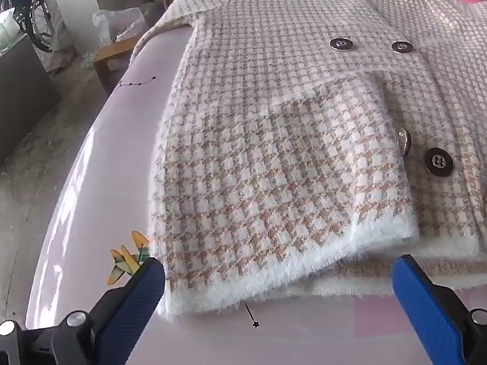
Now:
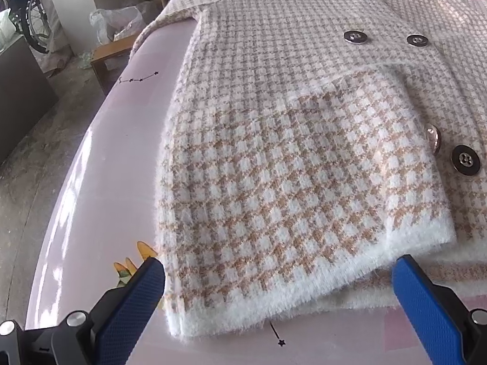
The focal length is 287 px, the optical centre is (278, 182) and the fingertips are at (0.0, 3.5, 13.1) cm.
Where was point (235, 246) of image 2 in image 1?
[217, 235]
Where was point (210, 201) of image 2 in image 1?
[196, 196]
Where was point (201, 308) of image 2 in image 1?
[185, 289]
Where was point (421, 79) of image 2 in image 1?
[401, 85]
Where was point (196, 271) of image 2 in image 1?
[182, 257]
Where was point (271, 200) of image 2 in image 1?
[250, 195]
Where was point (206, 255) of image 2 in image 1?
[191, 242]
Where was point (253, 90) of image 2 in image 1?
[241, 96]
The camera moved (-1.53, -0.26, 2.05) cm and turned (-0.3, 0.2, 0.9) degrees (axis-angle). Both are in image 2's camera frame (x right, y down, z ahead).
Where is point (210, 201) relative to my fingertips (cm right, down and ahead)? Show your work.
Same point in image 1: (196, 196)
Lens distortion: small
Without the rotation = (196, 196) rotated by (0.3, -0.2, -0.9) degrees = (195, 196)
Disparity in x = 195 - 210 = -15 px
Pixels from centre = 195 - 278 = -83 px
Depth = (focal length * move right - pixels from centre * move ahead) / disparity = (287 * (-1.53) - (-83) * 2.05) / (-15) = (-439.11 - (-170.15)) / (-15) = -268.96 / (-15) = 17.9 cm
Right of the camera ≈ -4.4 cm
Down from the camera ≈ 1.2 cm
From the fingertips = (right, down, depth) - fingertips = (-4.4, 1.2, 17.9) - (0.0, 3.5, 13.1) = (-4.4, -2.3, 4.8) cm
Between the fingers? no
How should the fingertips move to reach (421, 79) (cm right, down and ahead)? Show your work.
Same point in image 1: (401, 85)
Lens distortion: too large to triangulate
Depth ≈ 24.0 cm
Right of the camera ≈ 13.8 cm
Down from the camera ≈ -9.9 cm
From the fingertips = (right, down, depth) - fingertips = (13.8, -9.9, 24.0) - (0.0, 3.5, 13.1) = (13.8, -13.4, 10.9) cm
Between the fingers? no
